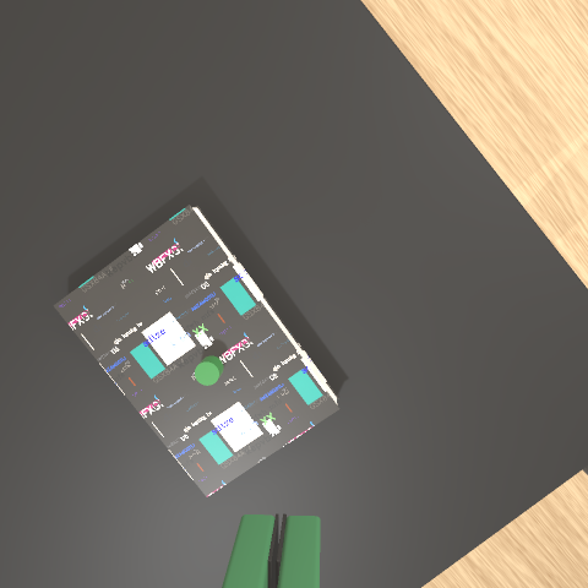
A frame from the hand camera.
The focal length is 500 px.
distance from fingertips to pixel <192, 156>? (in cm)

38 centimeters

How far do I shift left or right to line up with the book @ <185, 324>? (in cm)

left by 11 centimeters

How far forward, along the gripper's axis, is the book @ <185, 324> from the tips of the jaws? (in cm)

32 centimeters

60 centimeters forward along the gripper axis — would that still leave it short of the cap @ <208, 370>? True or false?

false

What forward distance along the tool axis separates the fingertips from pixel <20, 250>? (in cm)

34 centimeters

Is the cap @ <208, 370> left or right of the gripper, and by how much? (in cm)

left by 9 centimeters

